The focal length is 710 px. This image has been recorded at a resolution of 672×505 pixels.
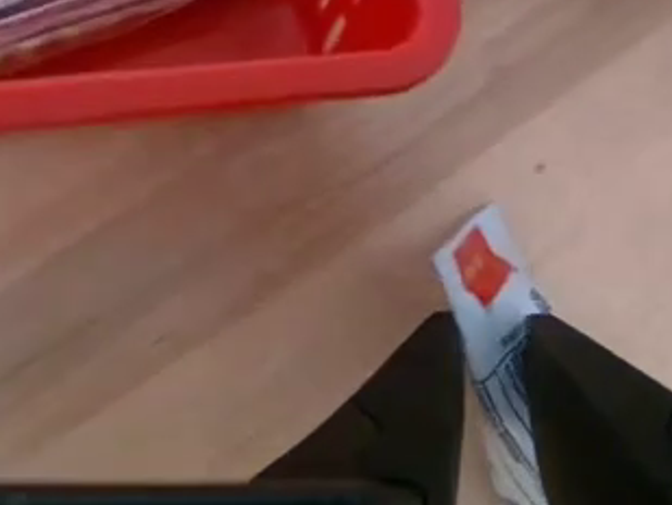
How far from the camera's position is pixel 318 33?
107 millimetres

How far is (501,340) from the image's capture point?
113mm

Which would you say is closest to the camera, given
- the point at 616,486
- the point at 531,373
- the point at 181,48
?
the point at 616,486

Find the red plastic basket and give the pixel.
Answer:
(386,38)

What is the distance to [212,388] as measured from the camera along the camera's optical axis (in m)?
0.119

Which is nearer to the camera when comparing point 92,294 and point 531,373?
point 531,373

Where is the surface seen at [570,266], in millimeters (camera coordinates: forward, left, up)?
(122, -42, -3)

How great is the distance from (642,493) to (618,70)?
0.088 metres

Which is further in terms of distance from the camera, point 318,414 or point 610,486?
point 318,414

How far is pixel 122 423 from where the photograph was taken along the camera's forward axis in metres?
0.119

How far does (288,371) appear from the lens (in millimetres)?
120

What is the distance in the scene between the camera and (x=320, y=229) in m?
0.120

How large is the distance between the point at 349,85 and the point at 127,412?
7.4 cm

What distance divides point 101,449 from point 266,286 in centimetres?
3.6

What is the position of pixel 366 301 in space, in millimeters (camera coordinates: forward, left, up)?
(121, -6, -8)

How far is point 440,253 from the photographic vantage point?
121mm

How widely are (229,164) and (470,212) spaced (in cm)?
4.2

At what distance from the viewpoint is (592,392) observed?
7.4cm
